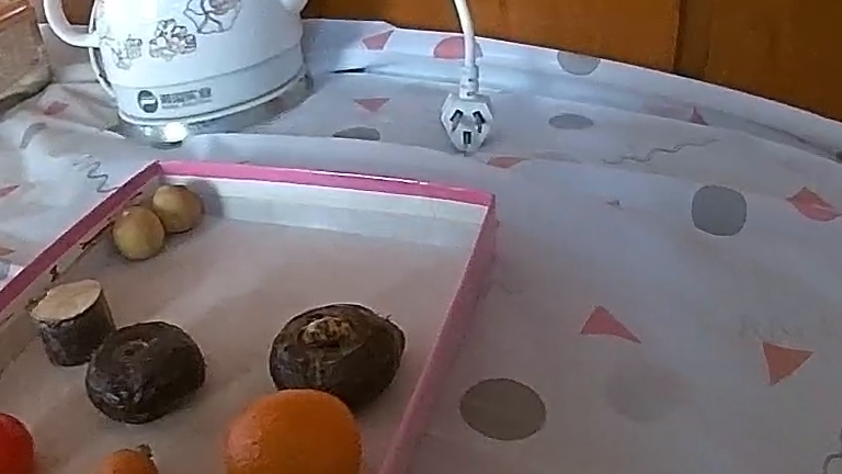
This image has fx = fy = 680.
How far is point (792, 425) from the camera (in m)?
0.225
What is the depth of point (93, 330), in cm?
25.7
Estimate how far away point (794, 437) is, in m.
0.220
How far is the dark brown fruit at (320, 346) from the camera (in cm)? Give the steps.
True size ≈ 4.3 cm
Edges: (278, 335), (397, 368)
Size in pixels = √((397 − 278)² + (368 − 335)²) = 123 px
Depth = focal length × true size / size in pixels = 680 × 4.3 / 123 = 23.8 cm
